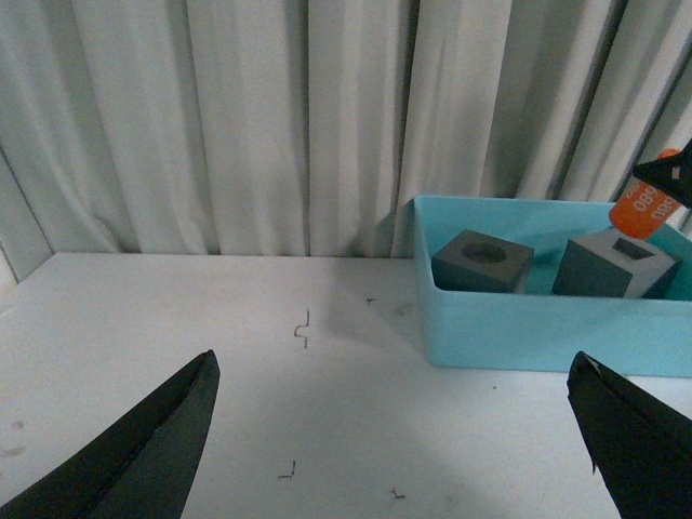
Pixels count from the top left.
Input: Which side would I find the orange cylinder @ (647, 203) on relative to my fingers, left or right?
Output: Right
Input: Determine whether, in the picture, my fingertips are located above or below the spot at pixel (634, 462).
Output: Above
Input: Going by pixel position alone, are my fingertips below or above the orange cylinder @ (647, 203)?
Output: Below
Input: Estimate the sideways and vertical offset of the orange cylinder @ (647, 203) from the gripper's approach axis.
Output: Right 27.5 cm, then down 8.1 cm
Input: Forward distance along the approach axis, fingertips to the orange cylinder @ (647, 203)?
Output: 29.9 cm
